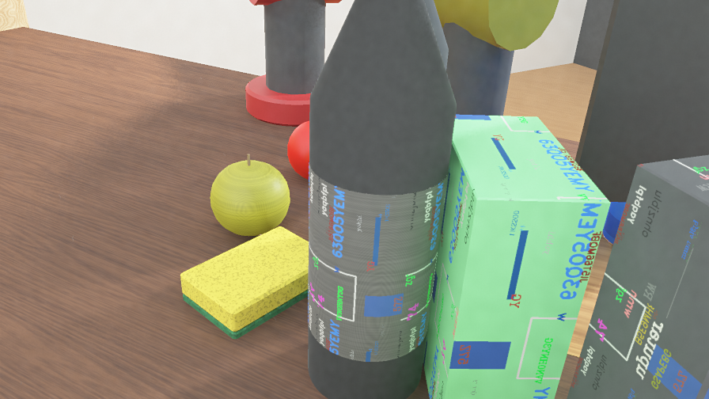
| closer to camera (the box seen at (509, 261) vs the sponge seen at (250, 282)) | box |
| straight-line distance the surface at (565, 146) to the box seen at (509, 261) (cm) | 51.1 |
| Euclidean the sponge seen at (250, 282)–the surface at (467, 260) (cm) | 19.8 |
